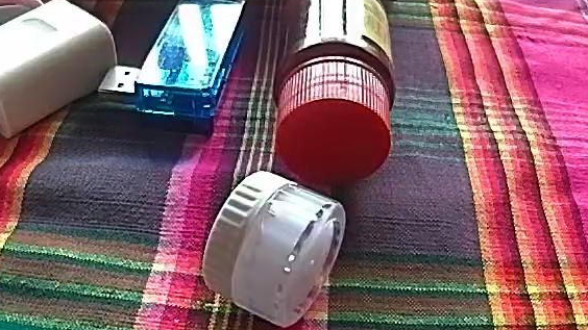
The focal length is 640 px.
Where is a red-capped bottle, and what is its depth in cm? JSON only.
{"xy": [334, 89], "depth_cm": 14.2}
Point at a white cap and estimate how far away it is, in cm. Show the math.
Location: (276, 245)
Edge pixels: (243, 310), (299, 185)
Apparent size = √((299 − 243)² + (310 − 185)²) = 137 px
True size ≈ 2.6 cm
Depth = focal length × true size / apparent size = 640 × 2.6 / 137 = 12.1 cm
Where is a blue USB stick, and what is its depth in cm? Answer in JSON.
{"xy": [188, 62], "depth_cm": 17.5}
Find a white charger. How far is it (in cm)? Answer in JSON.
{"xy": [37, 68], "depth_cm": 16.8}
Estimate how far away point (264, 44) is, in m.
0.21
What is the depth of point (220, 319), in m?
0.13
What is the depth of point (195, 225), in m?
0.15
